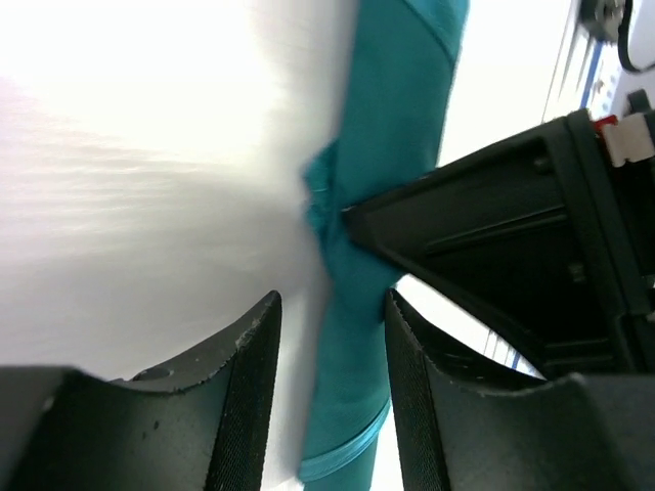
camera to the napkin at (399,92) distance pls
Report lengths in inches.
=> Approximately 5.5 inches
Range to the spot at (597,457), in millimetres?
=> Approximately 32 millimetres
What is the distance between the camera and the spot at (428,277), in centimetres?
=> Approximately 13.0 centimetres
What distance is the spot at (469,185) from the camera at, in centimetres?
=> Approximately 11.5 centimetres
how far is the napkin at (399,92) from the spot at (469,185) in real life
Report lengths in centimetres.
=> Approximately 4.7 centimetres
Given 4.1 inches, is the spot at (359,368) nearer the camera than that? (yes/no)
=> No
